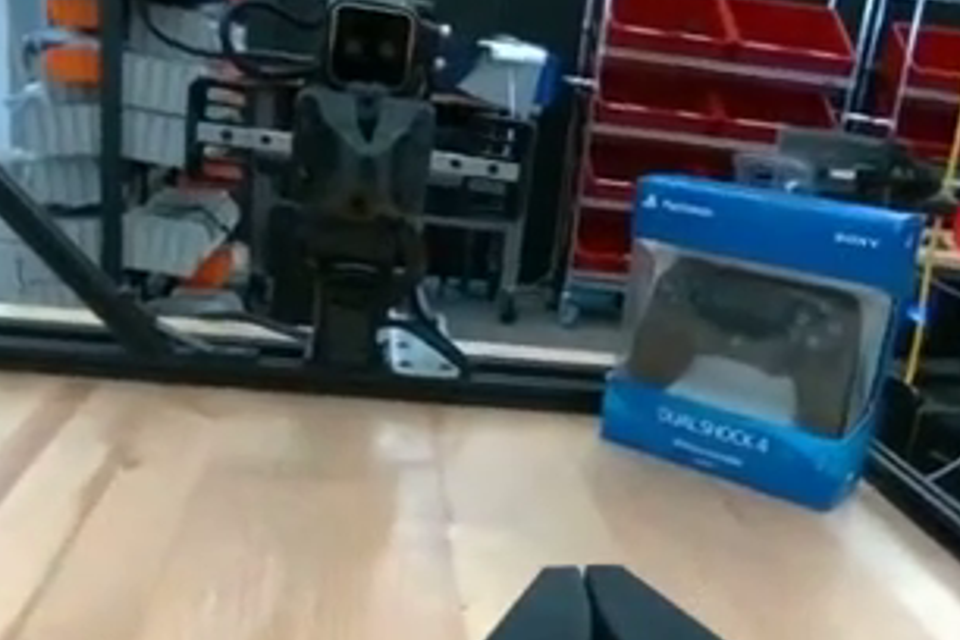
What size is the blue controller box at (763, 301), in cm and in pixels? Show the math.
Physical size: about 18.1 cm
Endpoints: (733, 477), (783, 192)
Apparent size = sqrt((783 - 733)^2 + (477 - 192)^2) = 289 px
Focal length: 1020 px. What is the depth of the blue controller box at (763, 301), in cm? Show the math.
Depth = focal length * physical size / apparent size = 1020 * 18.1 / 289 = 63.9 cm
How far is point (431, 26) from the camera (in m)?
0.54
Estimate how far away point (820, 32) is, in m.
3.63
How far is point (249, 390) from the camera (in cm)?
73.1
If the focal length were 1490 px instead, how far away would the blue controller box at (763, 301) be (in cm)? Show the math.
Depth = focal length * physical size / apparent size = 1490 * 18.1 / 289 = 93.3 cm
